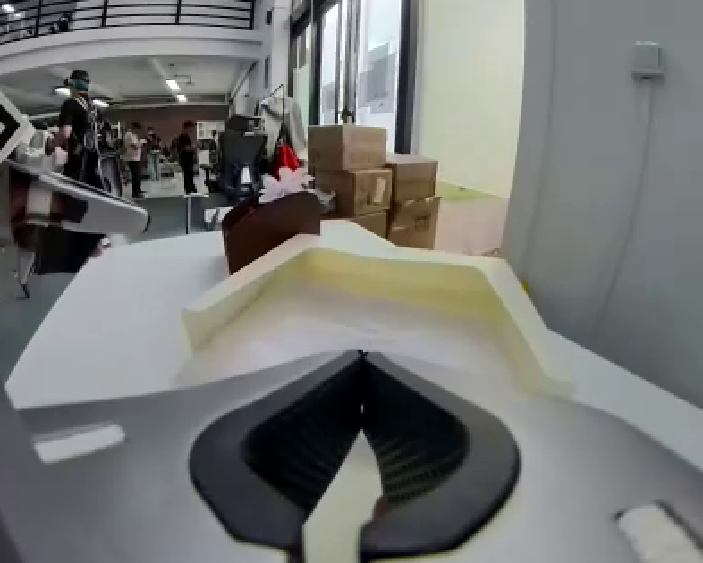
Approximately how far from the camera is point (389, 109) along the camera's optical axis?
1.57 meters

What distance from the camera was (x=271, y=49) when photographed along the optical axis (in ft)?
8.85

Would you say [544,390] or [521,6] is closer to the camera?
[544,390]

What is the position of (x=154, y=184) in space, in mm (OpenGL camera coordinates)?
(-3966, 1729, -4446)

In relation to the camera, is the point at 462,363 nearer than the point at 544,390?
No

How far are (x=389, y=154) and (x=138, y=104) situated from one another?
5.96m

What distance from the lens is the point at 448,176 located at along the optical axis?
1.34 m

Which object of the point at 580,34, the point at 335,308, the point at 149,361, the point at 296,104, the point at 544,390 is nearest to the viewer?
the point at 544,390

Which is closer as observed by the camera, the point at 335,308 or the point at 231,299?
the point at 231,299

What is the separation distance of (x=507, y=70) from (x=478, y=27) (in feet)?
0.99

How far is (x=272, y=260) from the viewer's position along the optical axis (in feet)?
1.06

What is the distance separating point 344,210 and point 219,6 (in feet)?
16.05

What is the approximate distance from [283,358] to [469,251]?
1332 millimetres

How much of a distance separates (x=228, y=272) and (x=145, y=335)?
6.64 inches

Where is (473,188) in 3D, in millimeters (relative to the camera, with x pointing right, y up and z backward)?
(621, 454, -1219)

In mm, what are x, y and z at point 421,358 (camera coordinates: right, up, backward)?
(66, -76, -258)

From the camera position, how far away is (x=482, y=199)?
3.915 ft

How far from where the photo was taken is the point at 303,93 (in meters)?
2.81

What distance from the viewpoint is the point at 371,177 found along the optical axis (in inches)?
37.70

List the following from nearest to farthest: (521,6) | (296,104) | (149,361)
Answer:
1. (149,361)
2. (521,6)
3. (296,104)

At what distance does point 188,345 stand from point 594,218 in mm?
914

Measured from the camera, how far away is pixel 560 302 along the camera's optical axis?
72.1 centimetres

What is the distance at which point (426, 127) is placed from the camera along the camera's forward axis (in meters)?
1.36
